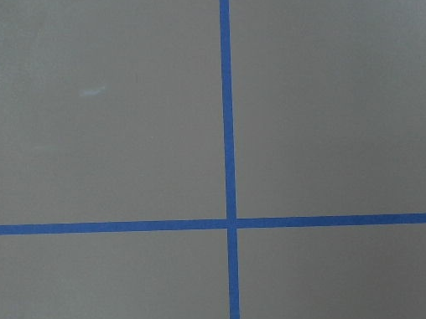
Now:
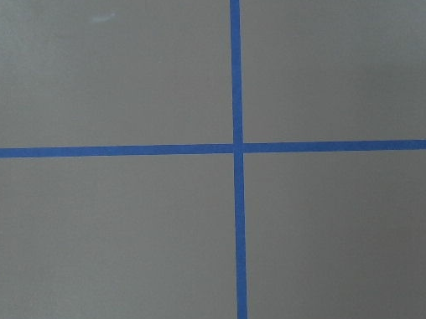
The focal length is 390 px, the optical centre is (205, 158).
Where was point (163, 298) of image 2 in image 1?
out of view
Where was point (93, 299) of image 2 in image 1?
out of view
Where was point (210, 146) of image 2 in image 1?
[204, 222]
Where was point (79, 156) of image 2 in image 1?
[71, 232]
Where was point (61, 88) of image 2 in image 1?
[52, 163]
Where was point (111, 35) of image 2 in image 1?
[102, 109]
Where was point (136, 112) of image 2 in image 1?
[128, 187]
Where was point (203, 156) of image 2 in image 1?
[196, 232]
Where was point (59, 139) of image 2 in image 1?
[50, 215]
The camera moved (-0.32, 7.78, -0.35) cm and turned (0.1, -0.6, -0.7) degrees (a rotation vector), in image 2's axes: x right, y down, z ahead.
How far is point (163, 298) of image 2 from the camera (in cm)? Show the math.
Match in image 1: out of view, so can't triangulate
Depth ≈ 39.6 cm
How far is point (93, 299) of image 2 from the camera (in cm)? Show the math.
Match in image 1: out of view, so can't triangulate
Depth ≈ 39.9 cm
